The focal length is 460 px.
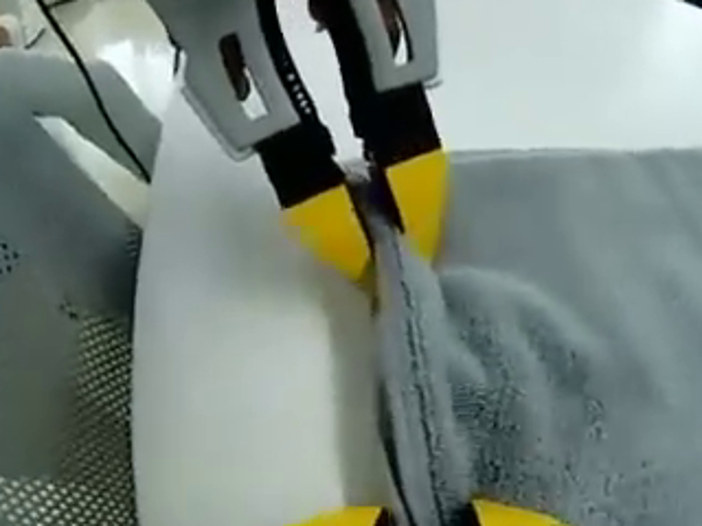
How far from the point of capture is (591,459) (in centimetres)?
11.8

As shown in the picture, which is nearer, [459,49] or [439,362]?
[439,362]

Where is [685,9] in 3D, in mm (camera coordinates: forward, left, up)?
(641, -638, 531)

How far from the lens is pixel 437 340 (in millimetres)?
142

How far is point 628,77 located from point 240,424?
1.296 ft

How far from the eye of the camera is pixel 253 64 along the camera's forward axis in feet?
0.431

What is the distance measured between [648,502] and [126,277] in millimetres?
216

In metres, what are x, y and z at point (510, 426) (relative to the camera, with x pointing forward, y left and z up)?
(0.126, -0.047, -0.049)

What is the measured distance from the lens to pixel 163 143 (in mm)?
236

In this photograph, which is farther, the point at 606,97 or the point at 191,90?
the point at 606,97

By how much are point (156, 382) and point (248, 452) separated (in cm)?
4.2

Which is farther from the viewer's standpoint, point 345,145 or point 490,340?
point 345,145

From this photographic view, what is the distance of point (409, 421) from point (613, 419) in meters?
0.068

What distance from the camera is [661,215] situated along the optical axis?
0.617ft

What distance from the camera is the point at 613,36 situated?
40.4 centimetres

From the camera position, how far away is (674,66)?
0.374 meters

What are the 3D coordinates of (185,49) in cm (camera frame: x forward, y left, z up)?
(12.6, 5.3, 6.6)

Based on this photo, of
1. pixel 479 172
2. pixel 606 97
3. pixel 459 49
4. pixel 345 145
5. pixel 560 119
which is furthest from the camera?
pixel 459 49

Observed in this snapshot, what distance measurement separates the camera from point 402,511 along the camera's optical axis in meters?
0.111

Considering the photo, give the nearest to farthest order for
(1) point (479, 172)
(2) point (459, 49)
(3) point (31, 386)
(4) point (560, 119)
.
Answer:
(3) point (31, 386), (1) point (479, 172), (4) point (560, 119), (2) point (459, 49)

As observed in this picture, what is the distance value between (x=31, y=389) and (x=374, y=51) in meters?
0.157

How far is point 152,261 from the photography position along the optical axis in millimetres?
182

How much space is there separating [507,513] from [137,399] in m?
0.123
